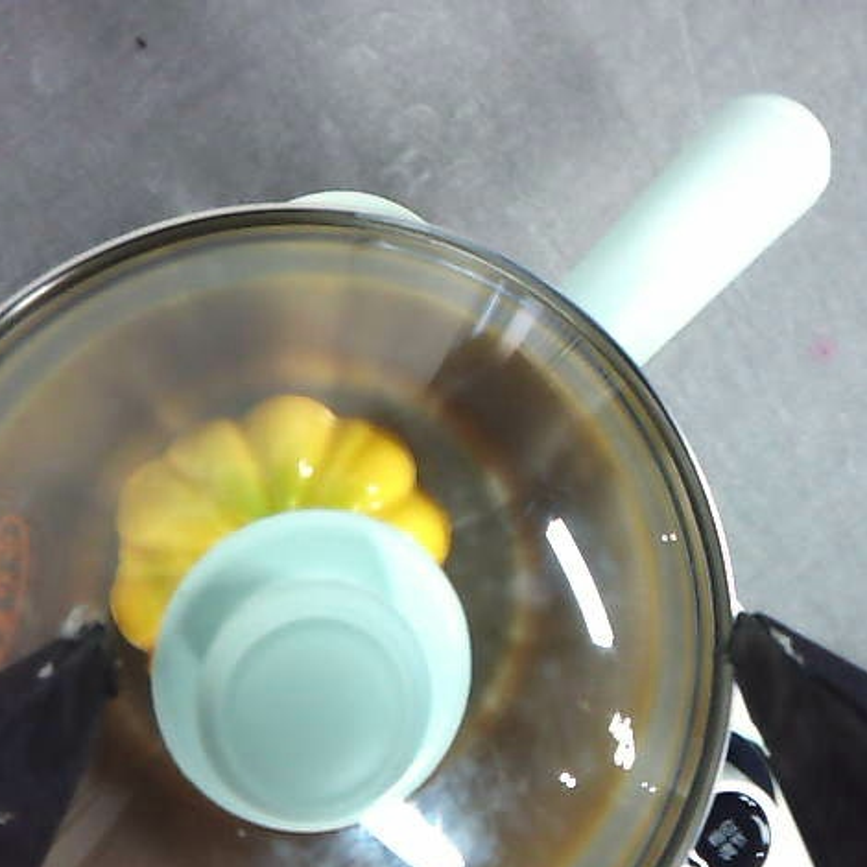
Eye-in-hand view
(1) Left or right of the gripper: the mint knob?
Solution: left
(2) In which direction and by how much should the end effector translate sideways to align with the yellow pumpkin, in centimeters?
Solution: left 2.7
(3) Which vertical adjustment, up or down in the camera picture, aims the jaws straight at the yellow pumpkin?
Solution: up
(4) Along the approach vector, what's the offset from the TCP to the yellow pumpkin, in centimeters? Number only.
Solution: 3.4
